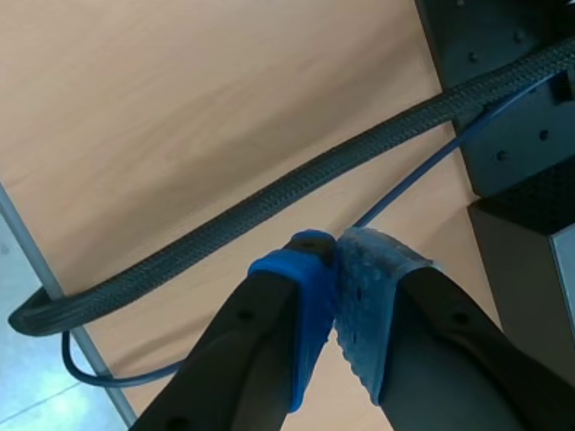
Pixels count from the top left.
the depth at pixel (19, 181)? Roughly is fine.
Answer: Somewhere near 28 centimeters.
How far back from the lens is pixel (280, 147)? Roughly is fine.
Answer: Roughly 31 centimeters.
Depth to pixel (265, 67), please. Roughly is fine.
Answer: Looks like 30 centimeters.
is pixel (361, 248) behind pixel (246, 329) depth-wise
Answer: yes
